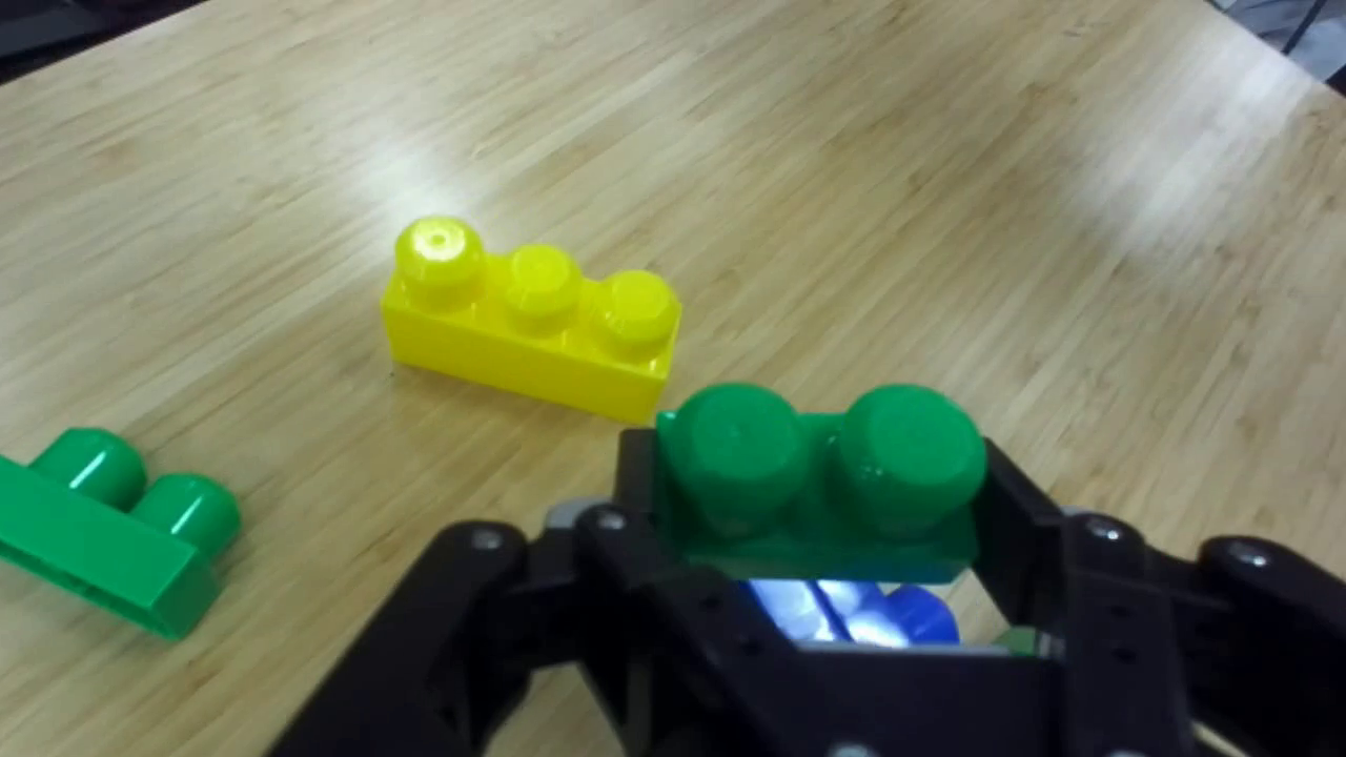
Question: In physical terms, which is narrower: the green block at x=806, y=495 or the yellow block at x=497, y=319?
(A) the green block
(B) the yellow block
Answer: A

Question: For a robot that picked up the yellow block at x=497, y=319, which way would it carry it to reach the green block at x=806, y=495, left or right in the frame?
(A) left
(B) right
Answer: B

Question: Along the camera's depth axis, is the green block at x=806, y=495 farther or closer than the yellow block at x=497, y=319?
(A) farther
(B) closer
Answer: B

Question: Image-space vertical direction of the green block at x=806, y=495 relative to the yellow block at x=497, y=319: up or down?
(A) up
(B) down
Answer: B

